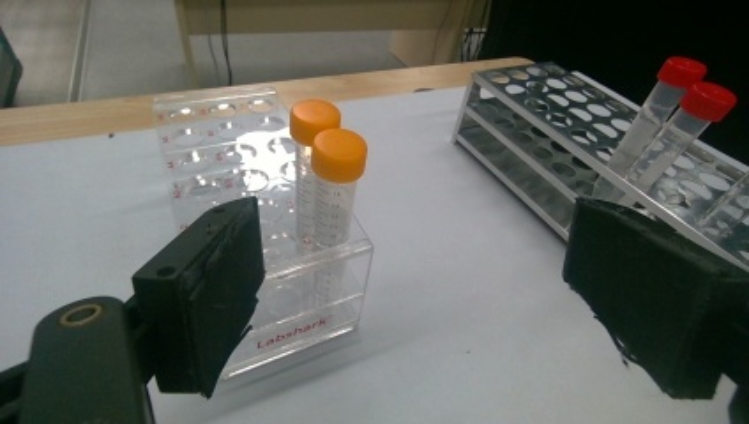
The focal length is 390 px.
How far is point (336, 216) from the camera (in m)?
0.16
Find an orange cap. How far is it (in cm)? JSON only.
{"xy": [340, 147], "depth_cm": 14.1}
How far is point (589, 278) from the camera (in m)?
0.09
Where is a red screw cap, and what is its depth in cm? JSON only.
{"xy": [682, 71], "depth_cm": 21.9}
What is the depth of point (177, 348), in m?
0.07
